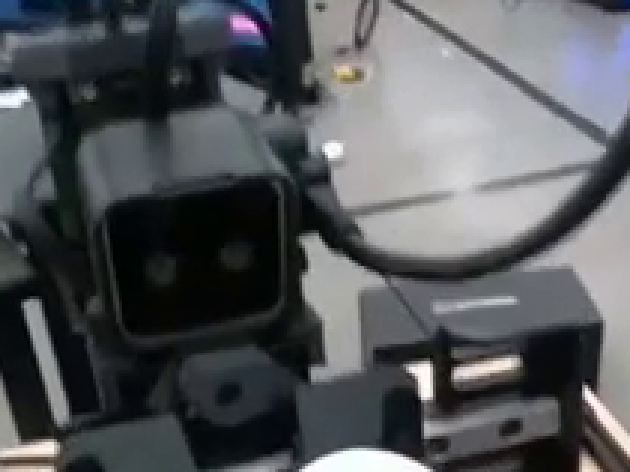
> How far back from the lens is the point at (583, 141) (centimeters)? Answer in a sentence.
The depth of the point at (583, 141) is 376.4 centimeters.
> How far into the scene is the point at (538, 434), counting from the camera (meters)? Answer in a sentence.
Along the camera's viewing axis, the point at (538, 434) is 0.257 meters out.
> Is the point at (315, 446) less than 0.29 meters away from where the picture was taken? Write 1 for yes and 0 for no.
1
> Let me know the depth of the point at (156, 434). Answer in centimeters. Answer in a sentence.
The point at (156, 434) is at a depth of 21.2 centimeters.
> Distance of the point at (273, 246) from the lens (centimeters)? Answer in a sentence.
Along the camera's viewing axis, the point at (273, 246) is 24.0 centimeters out.
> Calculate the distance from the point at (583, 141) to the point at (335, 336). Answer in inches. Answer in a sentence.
In the real scene, the point at (583, 141) and the point at (335, 336) are separated by 59.7 inches, point to point.
